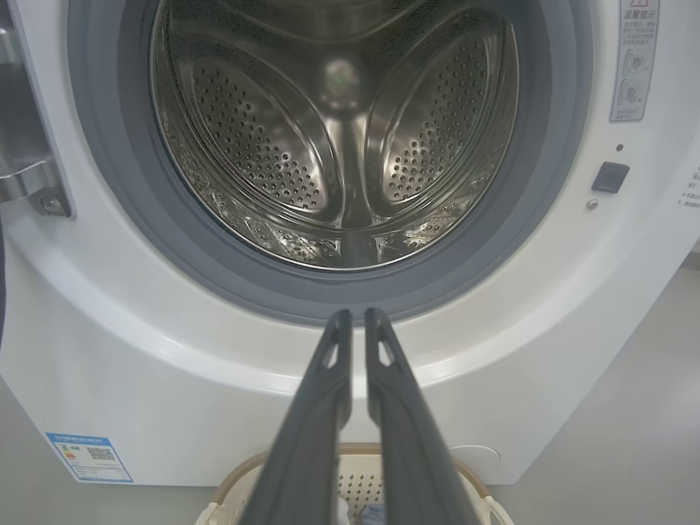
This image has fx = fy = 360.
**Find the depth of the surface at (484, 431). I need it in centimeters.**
40.6 cm.

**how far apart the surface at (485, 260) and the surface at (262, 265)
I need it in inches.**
8.2 in.

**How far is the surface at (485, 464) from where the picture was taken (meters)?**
0.452 m.

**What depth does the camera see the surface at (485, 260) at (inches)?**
11.8 in.

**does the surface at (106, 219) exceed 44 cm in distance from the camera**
No.

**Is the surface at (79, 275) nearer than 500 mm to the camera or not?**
Yes.

